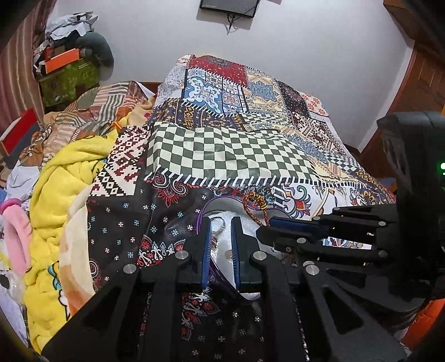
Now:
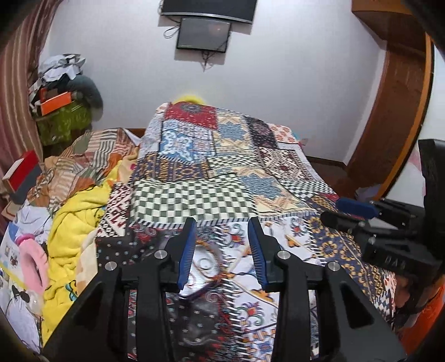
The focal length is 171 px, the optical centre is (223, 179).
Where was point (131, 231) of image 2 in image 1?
[146, 187]
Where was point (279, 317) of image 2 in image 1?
on the gripper
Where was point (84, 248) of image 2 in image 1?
[72, 214]
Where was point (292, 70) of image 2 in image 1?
[319, 47]
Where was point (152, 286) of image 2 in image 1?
on the gripper
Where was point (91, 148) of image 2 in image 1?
[97, 102]
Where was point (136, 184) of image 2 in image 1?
[157, 124]
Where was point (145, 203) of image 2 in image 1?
[170, 146]
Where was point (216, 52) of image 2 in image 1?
[242, 15]
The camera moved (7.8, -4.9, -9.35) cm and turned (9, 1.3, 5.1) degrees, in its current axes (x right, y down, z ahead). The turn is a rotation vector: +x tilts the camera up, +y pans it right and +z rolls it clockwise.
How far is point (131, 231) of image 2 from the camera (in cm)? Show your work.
Same point in image 1: (146, 187)
Lens distortion: too large to triangulate
Estimated depth ≈ 26.5 cm
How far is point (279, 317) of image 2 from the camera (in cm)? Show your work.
Same point in image 1: it moves with the camera, so can't triangulate
Estimated depth ≈ 4.9 cm
